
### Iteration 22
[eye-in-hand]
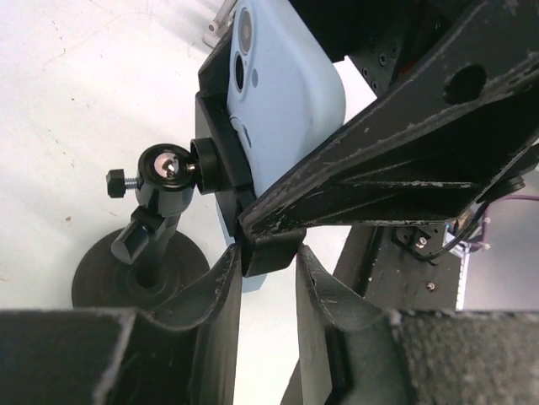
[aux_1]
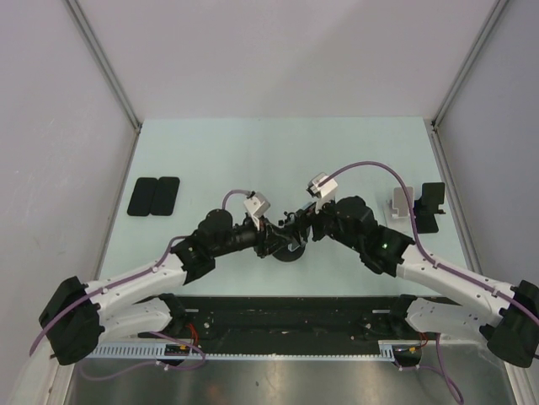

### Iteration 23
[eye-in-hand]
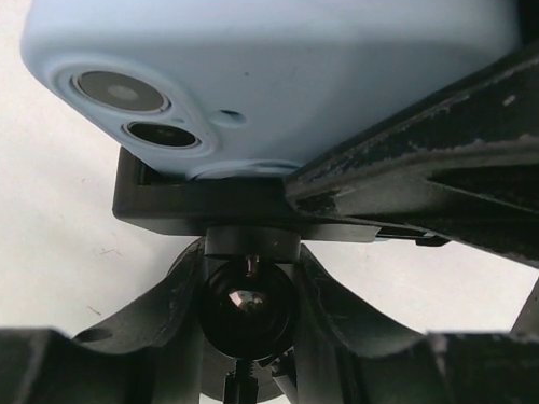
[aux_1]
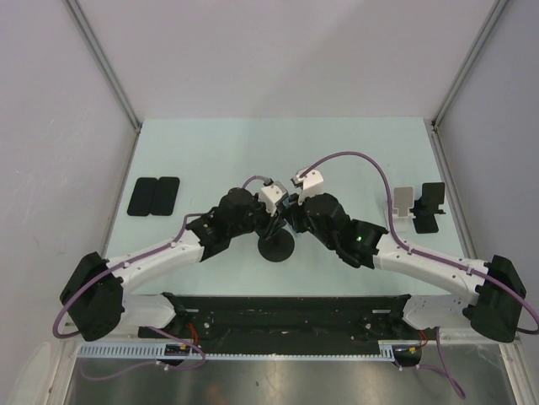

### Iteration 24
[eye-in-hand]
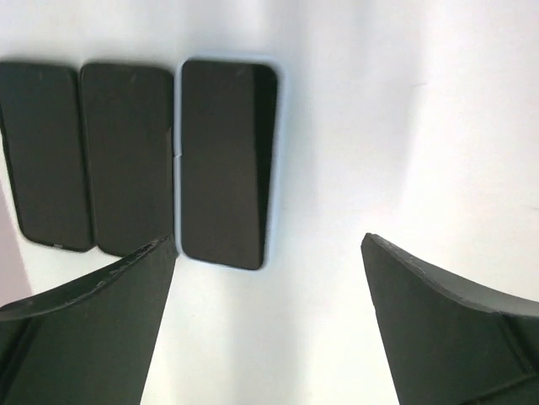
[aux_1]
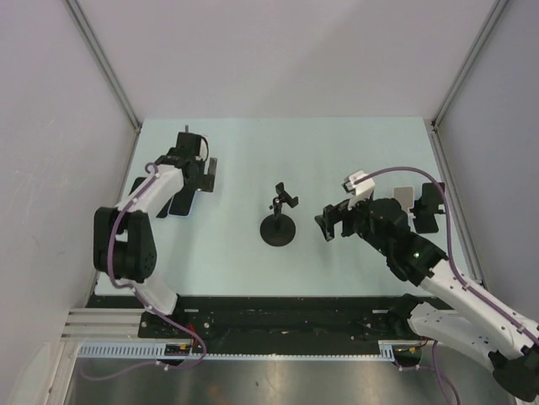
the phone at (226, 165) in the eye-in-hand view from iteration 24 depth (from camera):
0.230 metres
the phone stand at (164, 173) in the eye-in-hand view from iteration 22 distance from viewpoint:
0.152 metres
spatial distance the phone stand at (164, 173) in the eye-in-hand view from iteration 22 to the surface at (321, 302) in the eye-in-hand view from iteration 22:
0.102 metres
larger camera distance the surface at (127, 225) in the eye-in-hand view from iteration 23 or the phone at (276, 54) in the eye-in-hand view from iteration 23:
the surface at (127, 225) in the eye-in-hand view from iteration 23
